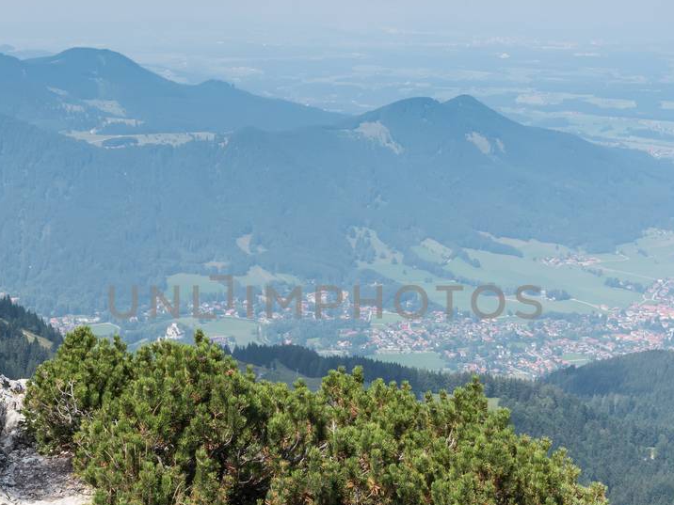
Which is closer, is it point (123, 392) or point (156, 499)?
point (156, 499)

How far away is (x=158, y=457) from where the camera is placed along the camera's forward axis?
1026cm

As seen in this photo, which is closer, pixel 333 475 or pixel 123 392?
pixel 333 475

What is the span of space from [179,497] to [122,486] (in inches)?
31.5

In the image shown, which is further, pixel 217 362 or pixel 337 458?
pixel 217 362

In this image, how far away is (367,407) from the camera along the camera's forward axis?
12.3m

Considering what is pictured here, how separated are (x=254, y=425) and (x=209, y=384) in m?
0.81

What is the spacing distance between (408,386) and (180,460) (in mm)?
3877

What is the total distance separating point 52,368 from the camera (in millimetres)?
13420

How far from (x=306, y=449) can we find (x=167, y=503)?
1889 mm

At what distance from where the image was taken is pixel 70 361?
44.1 ft

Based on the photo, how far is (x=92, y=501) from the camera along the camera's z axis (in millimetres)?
9895

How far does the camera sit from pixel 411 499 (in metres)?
9.71

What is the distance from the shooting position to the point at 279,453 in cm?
1053

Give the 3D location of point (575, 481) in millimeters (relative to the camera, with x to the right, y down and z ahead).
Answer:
(2809, 2707, 10322)

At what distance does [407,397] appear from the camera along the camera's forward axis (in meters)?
12.2

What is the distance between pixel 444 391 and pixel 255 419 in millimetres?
3160

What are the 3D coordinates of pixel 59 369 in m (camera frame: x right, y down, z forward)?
(-4.22, 1.79, 13.26)

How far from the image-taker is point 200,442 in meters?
10.3

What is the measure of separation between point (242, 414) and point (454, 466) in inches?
104

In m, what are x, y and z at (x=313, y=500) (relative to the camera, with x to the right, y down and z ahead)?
(-0.26, 2.75, 9.59)
